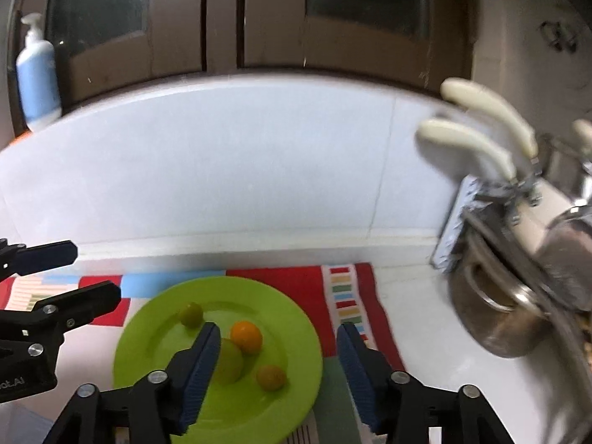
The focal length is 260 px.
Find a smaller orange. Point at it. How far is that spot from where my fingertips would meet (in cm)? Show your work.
Where the fingertips would meet: pixel (280, 328), depth ≈ 12.9 cm
Smaller orange: pixel (245, 335), depth ≈ 24.6 cm
Forward = object depth - fingertip depth = 24.6 - 12.9 = 11.7 cm
Right of the fingertips ≈ -3.4 cm
Down from the fingertips ≈ 4.0 cm
Distance = √(forward² + right² + down²) = √(11.7² + (-3.4)² + 4.0²) = 12.8 cm
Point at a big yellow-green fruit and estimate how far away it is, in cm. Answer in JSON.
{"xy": [229, 367], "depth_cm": 21.0}
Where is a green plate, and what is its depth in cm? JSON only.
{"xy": [243, 422], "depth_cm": 19.7}
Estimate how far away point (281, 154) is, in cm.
27.1
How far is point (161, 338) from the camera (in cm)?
26.4
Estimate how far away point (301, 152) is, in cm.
27.1
